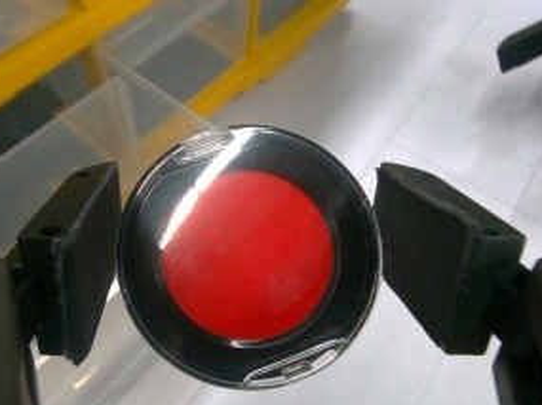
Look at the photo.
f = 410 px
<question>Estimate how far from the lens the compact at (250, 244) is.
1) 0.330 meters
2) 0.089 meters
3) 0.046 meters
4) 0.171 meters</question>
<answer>2) 0.089 meters</answer>
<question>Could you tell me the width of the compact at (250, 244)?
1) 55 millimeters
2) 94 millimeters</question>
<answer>1) 55 millimeters</answer>
